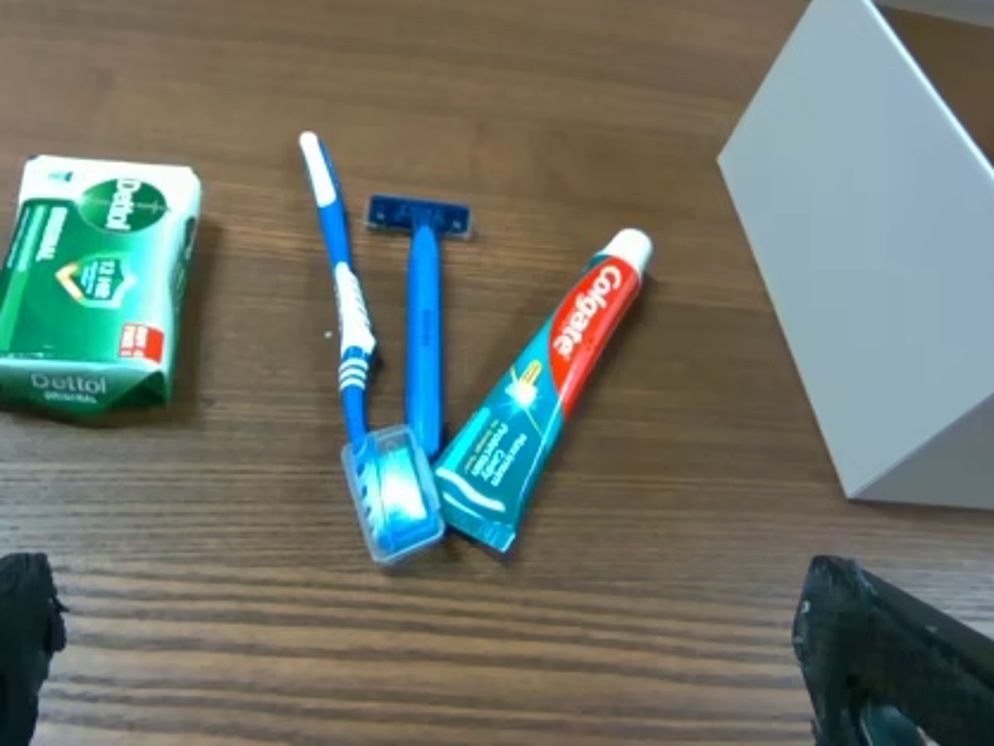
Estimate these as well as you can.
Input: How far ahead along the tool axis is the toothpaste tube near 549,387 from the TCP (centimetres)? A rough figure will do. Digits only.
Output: 15
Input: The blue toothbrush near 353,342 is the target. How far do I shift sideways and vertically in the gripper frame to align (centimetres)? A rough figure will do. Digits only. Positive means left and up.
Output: (3, -5)
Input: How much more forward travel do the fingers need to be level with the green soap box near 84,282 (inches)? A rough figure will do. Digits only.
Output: 5
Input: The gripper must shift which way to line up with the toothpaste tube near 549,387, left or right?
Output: right
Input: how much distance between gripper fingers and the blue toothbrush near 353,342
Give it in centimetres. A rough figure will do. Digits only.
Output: 16
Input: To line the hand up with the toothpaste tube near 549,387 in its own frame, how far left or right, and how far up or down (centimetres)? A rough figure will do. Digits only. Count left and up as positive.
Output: (-4, -6)
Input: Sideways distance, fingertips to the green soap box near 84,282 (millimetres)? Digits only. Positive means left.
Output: 103
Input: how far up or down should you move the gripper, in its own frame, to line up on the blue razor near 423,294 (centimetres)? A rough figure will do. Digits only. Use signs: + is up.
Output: -4
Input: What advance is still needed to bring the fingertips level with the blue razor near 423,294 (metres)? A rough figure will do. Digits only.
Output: 0.18
